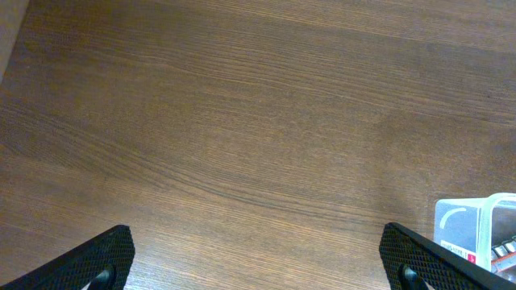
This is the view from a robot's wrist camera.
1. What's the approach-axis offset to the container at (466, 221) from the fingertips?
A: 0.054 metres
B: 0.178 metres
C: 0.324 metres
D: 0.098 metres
B
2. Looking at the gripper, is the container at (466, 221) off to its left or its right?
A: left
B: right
B
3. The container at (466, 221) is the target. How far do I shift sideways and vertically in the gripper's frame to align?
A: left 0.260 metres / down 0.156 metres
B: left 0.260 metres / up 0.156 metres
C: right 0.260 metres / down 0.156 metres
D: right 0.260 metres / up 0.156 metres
C
